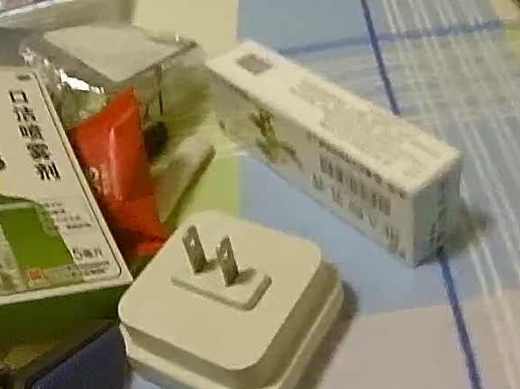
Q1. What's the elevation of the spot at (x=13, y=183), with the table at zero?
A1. 5.4 centimetres

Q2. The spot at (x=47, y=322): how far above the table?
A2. 3.4 centimetres

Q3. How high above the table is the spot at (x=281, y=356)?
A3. 2.1 centimetres

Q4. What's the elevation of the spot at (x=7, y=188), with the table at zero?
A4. 5.5 centimetres

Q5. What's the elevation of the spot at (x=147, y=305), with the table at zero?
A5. 2.9 centimetres

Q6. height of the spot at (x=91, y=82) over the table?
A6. 4.1 centimetres

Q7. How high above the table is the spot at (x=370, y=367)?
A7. 0.0 centimetres

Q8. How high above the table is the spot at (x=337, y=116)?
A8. 3.7 centimetres

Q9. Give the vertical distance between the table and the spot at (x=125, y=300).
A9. 2.8 centimetres

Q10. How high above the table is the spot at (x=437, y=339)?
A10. 0.0 centimetres

